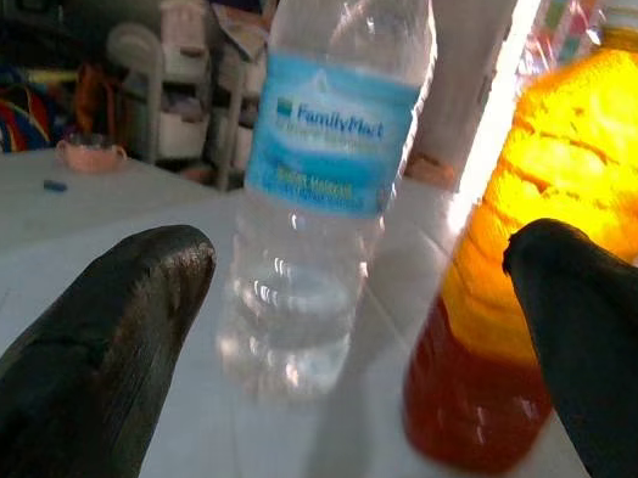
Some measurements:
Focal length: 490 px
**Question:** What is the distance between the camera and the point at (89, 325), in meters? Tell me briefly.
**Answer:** From the viewpoint of this photo, the point at (89, 325) is 0.062 meters away.

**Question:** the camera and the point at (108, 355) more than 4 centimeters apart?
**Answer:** yes

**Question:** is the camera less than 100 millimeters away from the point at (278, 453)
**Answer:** no

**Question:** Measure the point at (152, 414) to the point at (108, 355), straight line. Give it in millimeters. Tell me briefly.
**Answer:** The point at (152, 414) and the point at (108, 355) sit about 21 millimeters from each other.

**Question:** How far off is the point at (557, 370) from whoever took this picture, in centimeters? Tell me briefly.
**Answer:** From the viewpoint of this photo, the point at (557, 370) is 8.7 centimeters away.

